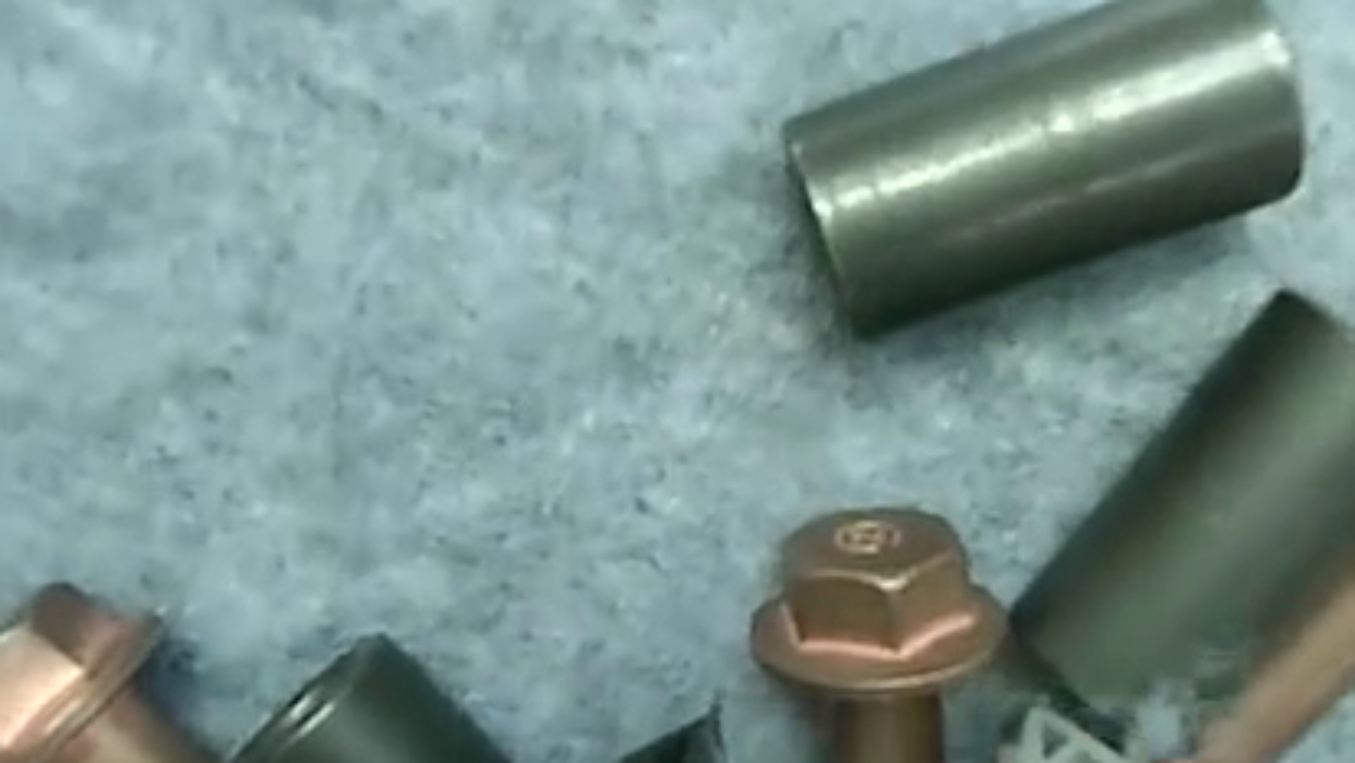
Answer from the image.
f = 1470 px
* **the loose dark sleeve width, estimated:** 1.7 cm
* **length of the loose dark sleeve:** 3.6 cm
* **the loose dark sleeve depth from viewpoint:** 10.6 cm
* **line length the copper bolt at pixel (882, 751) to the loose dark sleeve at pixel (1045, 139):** 5.1 cm
